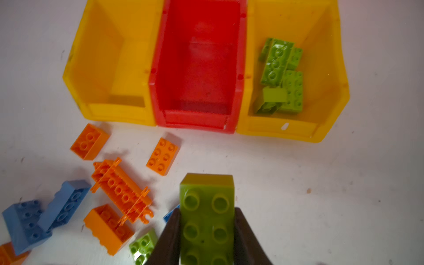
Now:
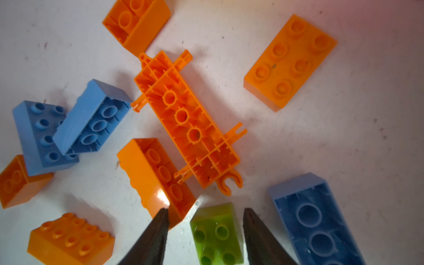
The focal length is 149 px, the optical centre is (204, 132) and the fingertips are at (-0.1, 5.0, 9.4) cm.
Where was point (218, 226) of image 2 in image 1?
[141, 241]
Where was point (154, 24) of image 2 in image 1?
[101, 143]
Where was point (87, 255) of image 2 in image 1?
out of view
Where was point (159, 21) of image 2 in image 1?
[103, 141]
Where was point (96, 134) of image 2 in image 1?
[67, 212]
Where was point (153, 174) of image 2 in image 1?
[106, 225]
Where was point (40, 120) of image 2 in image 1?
[25, 214]
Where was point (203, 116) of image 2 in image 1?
[129, 187]
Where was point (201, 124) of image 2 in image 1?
[129, 191]
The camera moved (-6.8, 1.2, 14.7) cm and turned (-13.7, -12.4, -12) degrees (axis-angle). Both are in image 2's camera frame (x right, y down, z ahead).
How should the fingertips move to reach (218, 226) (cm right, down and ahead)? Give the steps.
Match in image 1: (141, 241)
Lens distortion: small
Corrected for the turn = (141, 241) rotated by (13.7, 12.4, 12) degrees = (167, 179)
Shift in x = 167 − 218 = -51 px
Pixels from centre = 167 − 204 = -37 px
Depth = (focal length × move right − pixels from centre × move ahead) ÷ shift = (149 × (-6.8) − (-37) × 14.7) ÷ (-51) = (-1013.2 − (-543.9)) ÷ (-51) = -469.3 ÷ (-51) = 9.2 cm
Right of the camera ≈ 0.9 cm
Down from the camera ≈ 5.5 cm
Offset = (right, down, depth) − fingertips = (0.9, 5.5, 9.2) − (-0.1, 5.0, 9.4) = (1.0, 0.5, -0.2) cm
Is that point where the fingertips would close? yes
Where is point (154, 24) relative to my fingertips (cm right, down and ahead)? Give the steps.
Match in image 1: (101, 143)
Lens distortion: small, but non-square pixels can throw off triangulation
Estimated depth ≈ 12.7 cm
Right of the camera ≈ -4.2 cm
Down from the camera ≈ -8.6 cm
Offset = (right, down, depth) − fingertips = (-4.2, -8.6, 12.7) − (-0.1, 5.0, 9.4) = (-4.1, -13.6, 3.3) cm
Is that point where the fingertips would close? no
